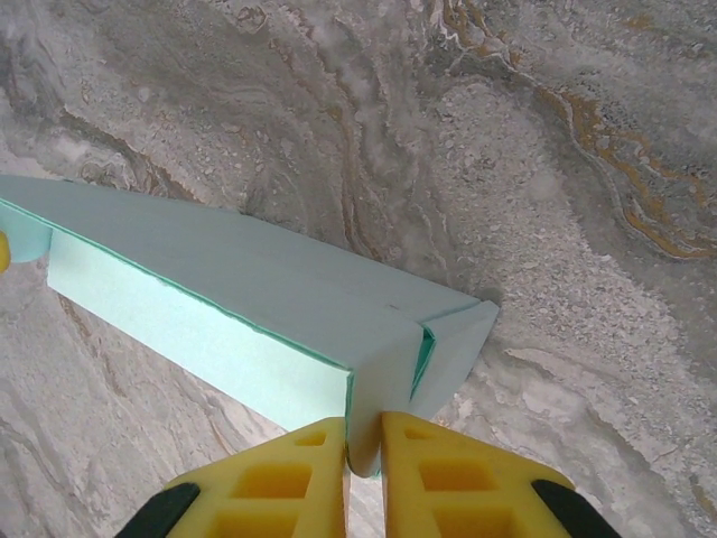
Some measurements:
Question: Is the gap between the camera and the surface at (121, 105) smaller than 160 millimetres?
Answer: no

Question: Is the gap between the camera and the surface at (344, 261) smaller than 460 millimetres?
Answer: yes

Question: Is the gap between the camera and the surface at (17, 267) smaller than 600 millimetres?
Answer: yes

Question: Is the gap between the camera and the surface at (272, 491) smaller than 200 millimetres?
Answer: yes

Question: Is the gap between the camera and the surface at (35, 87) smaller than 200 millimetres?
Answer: no

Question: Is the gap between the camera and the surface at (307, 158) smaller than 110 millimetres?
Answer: no

